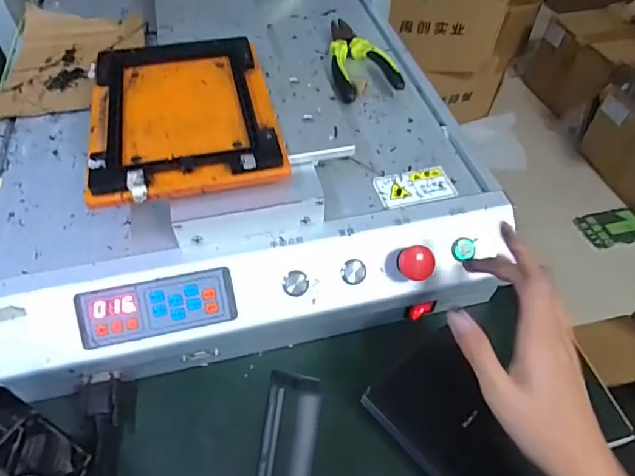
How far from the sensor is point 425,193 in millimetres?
422

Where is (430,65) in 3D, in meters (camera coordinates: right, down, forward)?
(0.393, -0.601, 1.636)

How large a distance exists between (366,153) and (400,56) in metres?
0.179

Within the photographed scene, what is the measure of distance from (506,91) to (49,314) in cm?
211.3

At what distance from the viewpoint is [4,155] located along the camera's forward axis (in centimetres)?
44.6

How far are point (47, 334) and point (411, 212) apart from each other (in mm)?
304

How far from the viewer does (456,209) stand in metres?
0.412

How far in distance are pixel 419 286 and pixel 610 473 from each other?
0.588ft

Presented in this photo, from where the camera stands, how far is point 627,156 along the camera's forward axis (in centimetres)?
156.1

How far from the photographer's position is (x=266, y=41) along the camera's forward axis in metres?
0.521

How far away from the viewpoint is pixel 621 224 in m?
1.606

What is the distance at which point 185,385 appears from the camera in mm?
429

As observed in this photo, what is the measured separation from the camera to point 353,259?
0.395 meters

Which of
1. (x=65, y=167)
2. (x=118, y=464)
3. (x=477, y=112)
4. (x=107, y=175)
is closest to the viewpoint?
(x=107, y=175)

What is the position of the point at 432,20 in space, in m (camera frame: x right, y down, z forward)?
(0.355, -0.671, 1.453)

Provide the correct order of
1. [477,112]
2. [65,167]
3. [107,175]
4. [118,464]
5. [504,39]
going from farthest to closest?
[504,39], [477,112], [65,167], [118,464], [107,175]

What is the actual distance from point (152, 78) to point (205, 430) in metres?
0.327

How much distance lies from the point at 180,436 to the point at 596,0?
2.513 m

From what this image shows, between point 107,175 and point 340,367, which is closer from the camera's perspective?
point 107,175

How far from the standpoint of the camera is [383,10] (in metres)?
0.653

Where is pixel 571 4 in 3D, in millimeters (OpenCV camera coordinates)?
(1189, -1093, 2200)

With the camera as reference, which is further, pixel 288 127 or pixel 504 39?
pixel 504 39

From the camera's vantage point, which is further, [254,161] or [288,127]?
[288,127]
